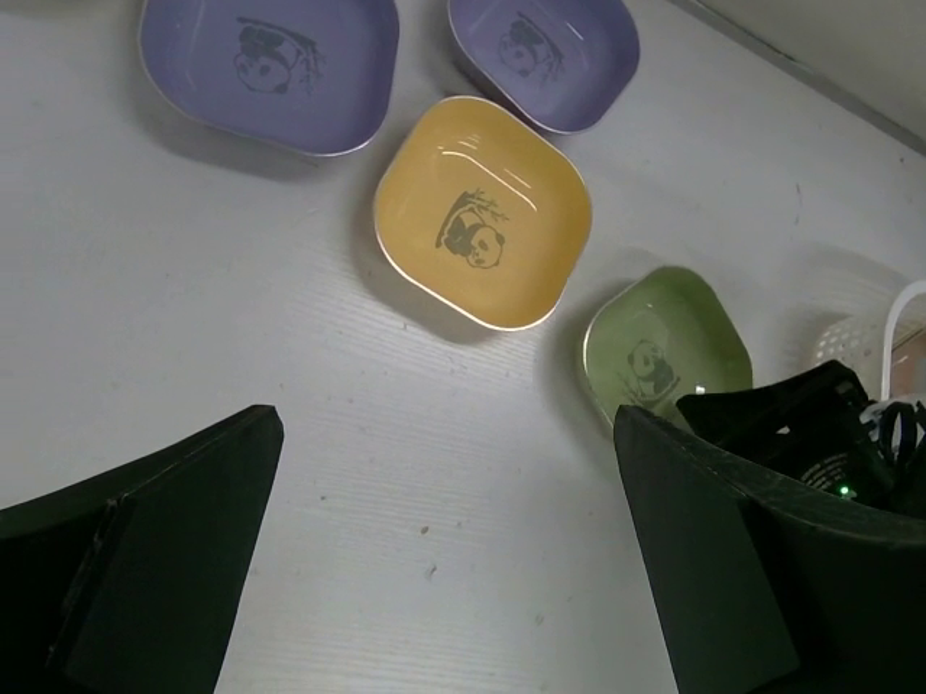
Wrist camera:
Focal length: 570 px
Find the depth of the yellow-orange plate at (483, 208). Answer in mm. 405 mm
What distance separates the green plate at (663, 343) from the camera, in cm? 45.5 cm
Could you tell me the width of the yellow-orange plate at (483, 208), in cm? 14.0 cm
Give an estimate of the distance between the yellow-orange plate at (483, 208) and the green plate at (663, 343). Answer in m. 0.181 m
